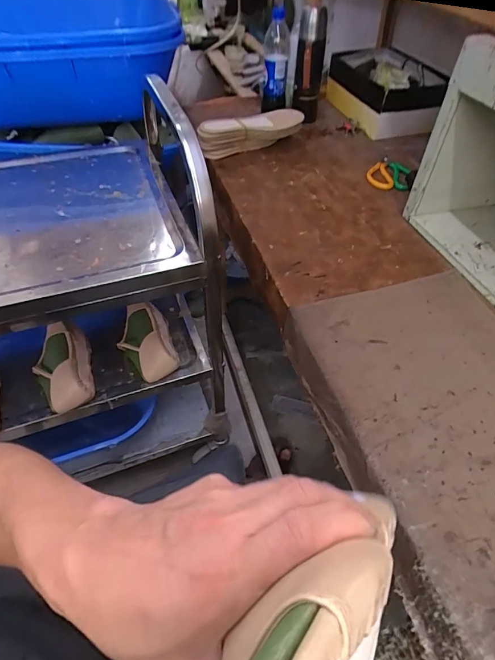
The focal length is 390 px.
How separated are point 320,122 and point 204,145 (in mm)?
352

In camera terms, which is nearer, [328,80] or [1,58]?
[1,58]

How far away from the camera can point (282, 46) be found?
0.875 meters

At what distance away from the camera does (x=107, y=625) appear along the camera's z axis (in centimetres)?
16.9

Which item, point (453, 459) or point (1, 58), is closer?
point (453, 459)

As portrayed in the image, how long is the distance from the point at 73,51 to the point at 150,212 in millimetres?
373

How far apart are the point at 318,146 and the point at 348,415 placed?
28.27 inches

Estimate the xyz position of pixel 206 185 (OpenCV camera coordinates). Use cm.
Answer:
(-6.1, -21.5, 57.0)

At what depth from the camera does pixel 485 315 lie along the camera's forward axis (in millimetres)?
552

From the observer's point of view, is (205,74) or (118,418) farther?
(205,74)

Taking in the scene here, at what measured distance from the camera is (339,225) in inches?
27.51

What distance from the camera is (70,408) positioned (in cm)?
71.2

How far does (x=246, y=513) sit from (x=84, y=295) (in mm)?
453

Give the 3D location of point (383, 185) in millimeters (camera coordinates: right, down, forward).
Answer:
(278, -297, 785)

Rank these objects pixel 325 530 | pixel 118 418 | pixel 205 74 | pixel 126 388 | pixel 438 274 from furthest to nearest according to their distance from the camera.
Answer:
pixel 205 74 → pixel 118 418 → pixel 126 388 → pixel 438 274 → pixel 325 530

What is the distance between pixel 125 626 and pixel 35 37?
0.888 metres

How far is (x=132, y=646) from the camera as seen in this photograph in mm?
166

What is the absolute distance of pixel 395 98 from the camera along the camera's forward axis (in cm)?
87.1

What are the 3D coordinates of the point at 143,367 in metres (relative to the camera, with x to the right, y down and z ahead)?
(-0.204, 0.072, 0.756)

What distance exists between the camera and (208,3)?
145.8 centimetres

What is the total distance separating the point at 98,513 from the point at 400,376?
392 millimetres

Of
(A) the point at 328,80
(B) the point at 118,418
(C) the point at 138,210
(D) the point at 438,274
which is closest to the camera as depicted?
(D) the point at 438,274

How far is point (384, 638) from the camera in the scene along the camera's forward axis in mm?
452
